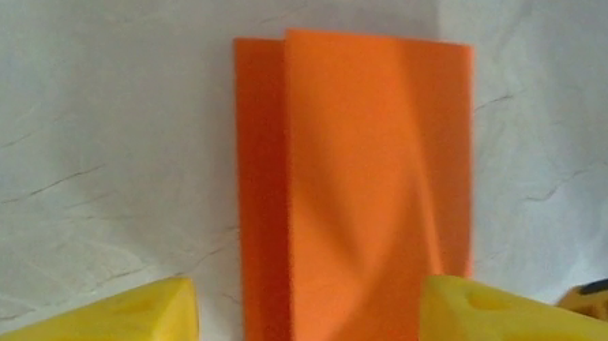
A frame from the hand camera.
**Question:** Given the gripper's current pointing direction, how far ahead of the fingertips is the thin bright orange paper sheet at column 333, row 231? In mm, please.
**Answer:** 38 mm

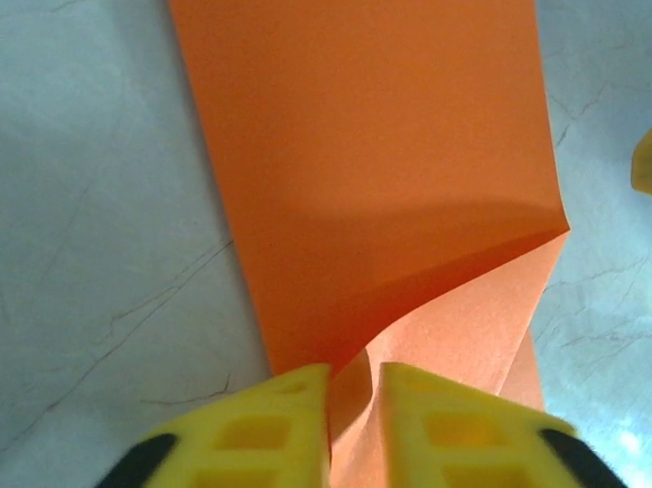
**Question:** Given the gripper's current pointing direction, how far ahead of the fingertips is the thin bright orange paper sheet at column 366, row 84? In mm, please.
**Answer:** 50 mm

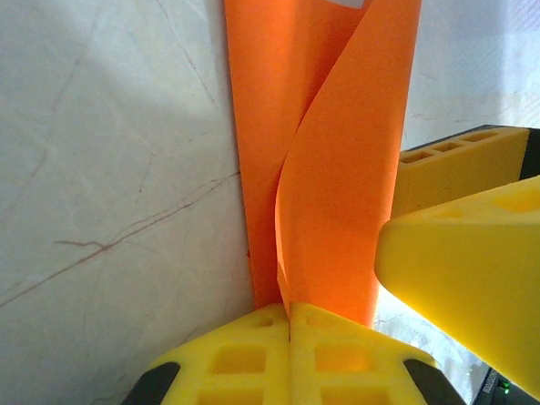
**Question:** Given the gripper's current pointing direction, how far ahead of the fingertips is the orange sheet at column 337, row 182? In mm, please.
**Answer:** 14 mm

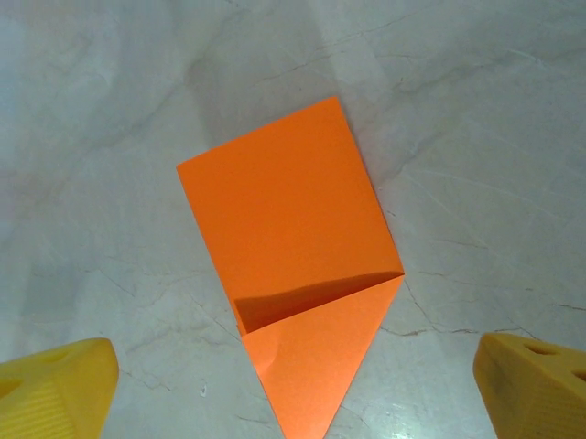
**Question:** Given the gripper's current pointing direction, how far ahead of the fingertips is the orange paper at column 281, row 197? In mm, please.
**Answer:** 108 mm

